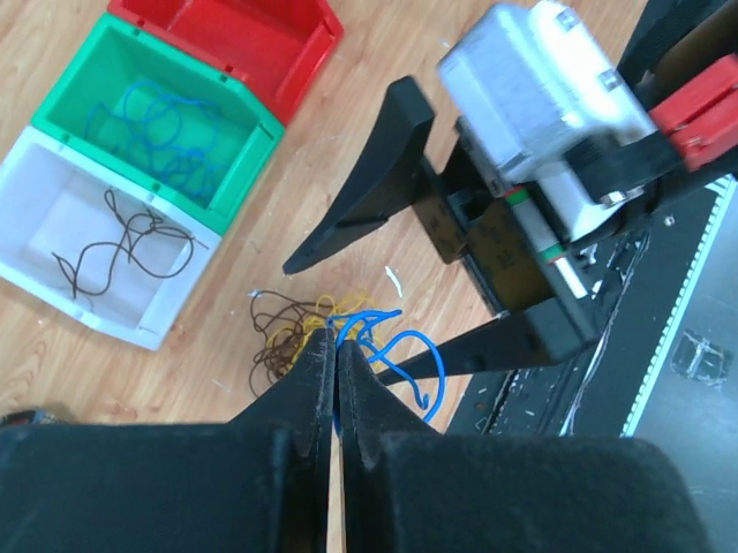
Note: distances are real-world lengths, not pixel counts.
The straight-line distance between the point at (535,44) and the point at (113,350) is 0.459 meters.
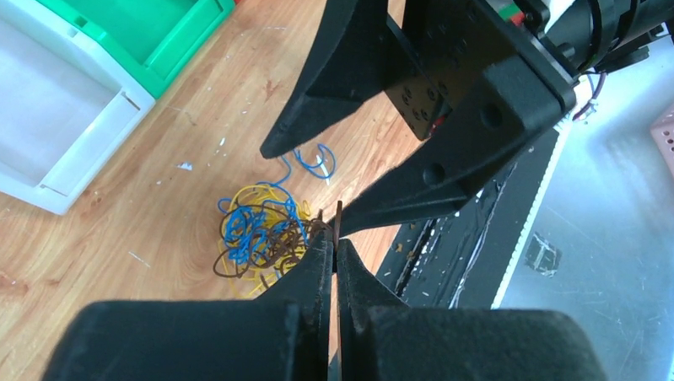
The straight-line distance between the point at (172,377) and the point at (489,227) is 0.475 meters.
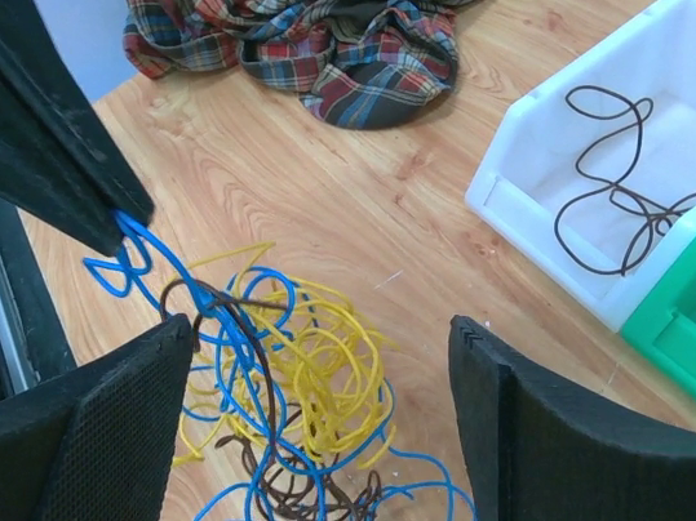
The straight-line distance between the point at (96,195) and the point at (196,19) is 0.433 meters.
